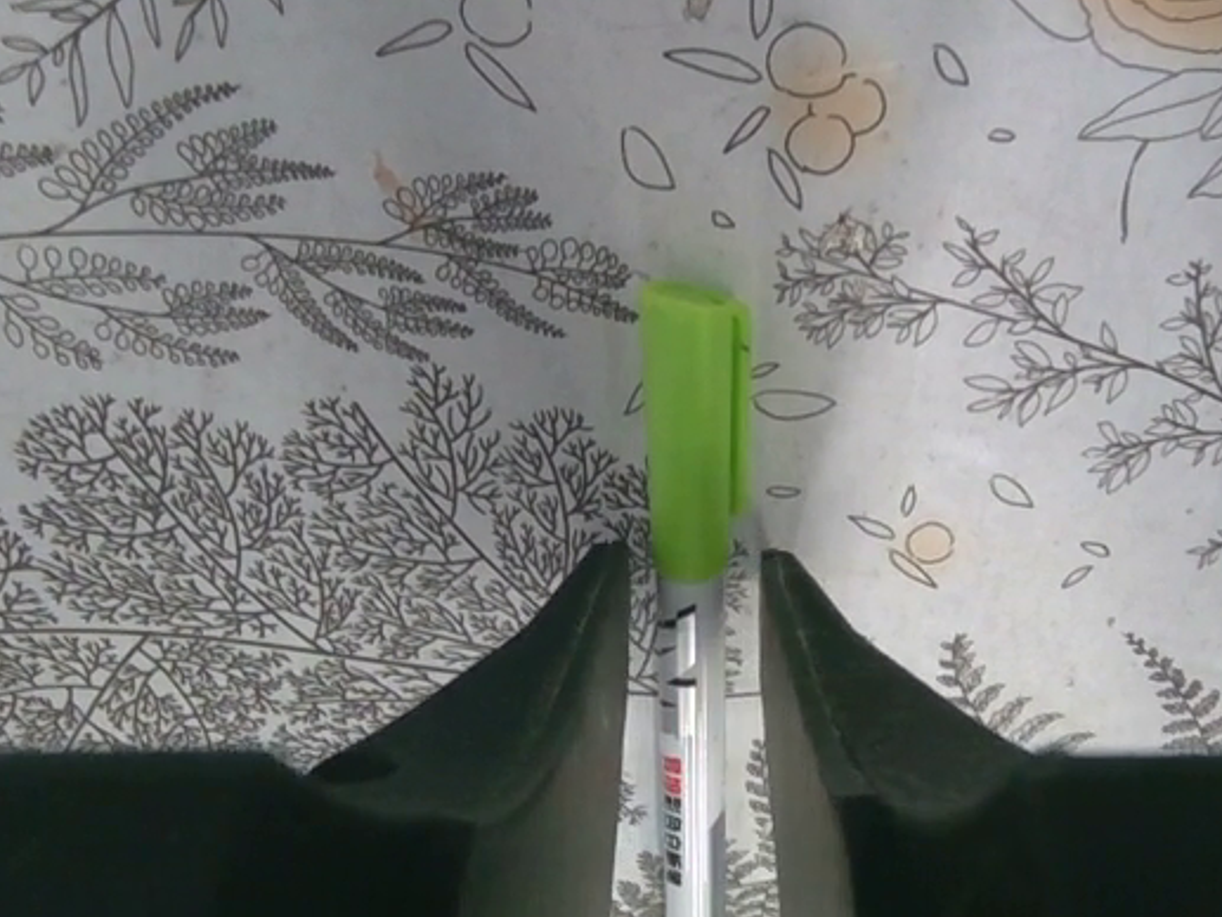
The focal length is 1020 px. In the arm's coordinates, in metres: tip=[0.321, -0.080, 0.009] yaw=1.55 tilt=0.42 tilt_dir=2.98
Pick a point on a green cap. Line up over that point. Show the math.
Green cap: pixel (691, 320)
Going straight down, the gripper lands at: (699, 566)
Error right in the image ≈ -0.001 m
Error up in the image ≈ 0.039 m
Image right, in the arm's axes = (cos(yaw), sin(yaw)) = (cos(1.55), sin(1.55)) = (0.021, 1.000)
Image up, in the arm's axes = (-sin(yaw), cos(yaw)) = (-1.000, 0.021)
Move = error right · image right + error up · image up = -0.001 · (0.021, 1.000) + 0.039 · (-1.000, 0.021) = (-0.039, 0.000) m
Goal = tip + move = (0.321, -0.080) + (-0.039, 0.000) = (0.282, -0.080) m
Distance to move = √((-0.039)² + 0.000²) = 0.039 m
Already lined up (within 0.02 m)? 0.039 ≥ 0.02, so no
